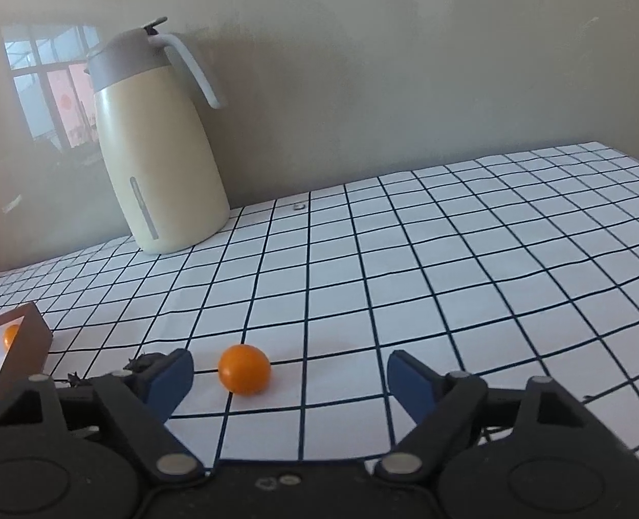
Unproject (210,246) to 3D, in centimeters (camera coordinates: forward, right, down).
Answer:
(42.4, -12.5, -1.5)

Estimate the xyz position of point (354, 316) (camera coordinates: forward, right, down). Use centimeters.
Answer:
(26.4, 2.5, 4.0)

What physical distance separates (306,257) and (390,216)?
103 millimetres

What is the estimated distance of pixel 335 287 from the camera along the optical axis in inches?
11.81

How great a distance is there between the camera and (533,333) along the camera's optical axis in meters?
0.21

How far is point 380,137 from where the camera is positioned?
0.49m

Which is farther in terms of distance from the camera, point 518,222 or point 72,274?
point 72,274

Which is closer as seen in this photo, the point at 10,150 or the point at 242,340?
the point at 242,340

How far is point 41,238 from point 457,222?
2.138ft

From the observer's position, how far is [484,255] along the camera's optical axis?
0.29m

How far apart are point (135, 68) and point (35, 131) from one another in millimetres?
279

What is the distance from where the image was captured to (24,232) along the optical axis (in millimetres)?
539

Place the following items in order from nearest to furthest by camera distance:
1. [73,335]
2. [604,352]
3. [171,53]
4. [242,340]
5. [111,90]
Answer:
[604,352]
[242,340]
[73,335]
[111,90]
[171,53]

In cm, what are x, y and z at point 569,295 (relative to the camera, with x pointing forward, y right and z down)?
(22.4, 17.5, 2.4)

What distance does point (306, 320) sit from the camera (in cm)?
27.3

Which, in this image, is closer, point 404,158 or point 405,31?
point 405,31

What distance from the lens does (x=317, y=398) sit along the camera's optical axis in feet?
0.68

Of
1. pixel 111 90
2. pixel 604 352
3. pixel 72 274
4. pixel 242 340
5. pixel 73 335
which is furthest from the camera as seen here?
pixel 72 274

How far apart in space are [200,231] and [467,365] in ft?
1.09

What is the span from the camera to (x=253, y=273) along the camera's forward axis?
34.9cm

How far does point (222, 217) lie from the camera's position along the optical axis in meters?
0.46

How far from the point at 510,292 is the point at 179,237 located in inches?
13.66

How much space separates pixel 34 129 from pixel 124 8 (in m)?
0.24
